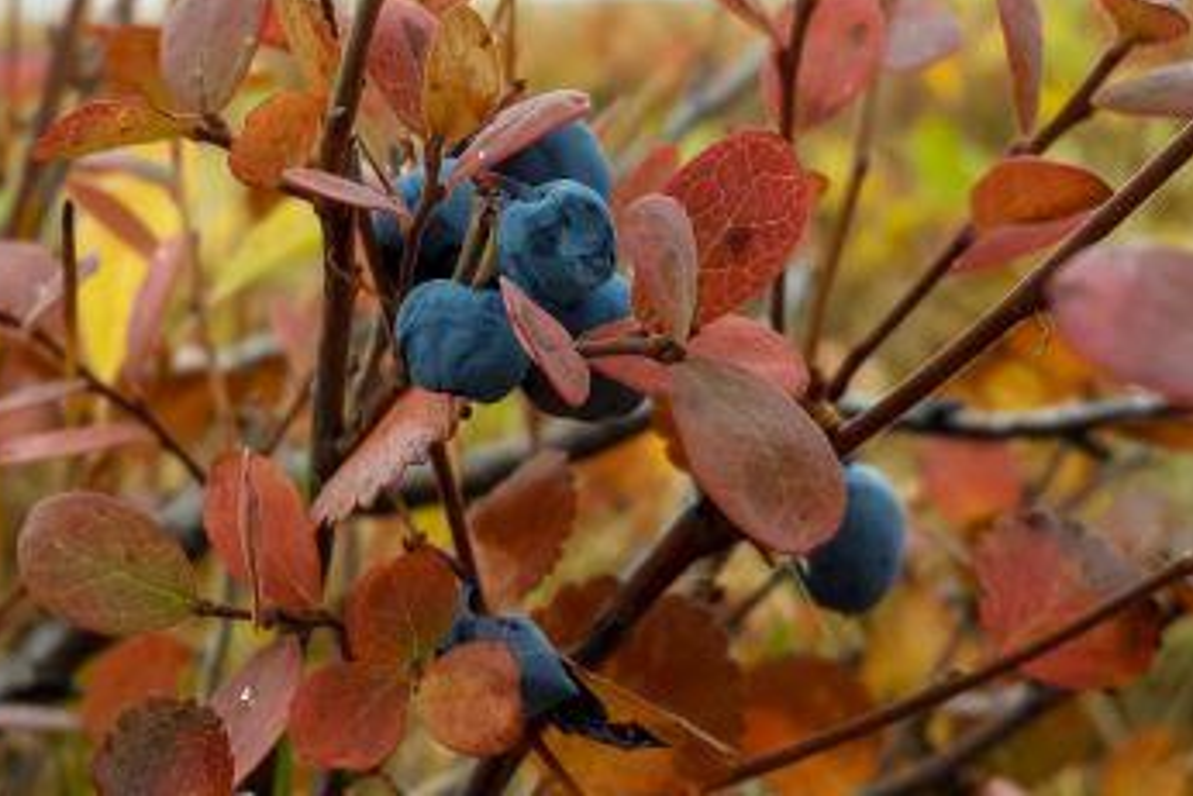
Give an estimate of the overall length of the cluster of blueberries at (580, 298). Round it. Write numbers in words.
Three centimetres.
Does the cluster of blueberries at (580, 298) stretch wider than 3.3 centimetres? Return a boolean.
False
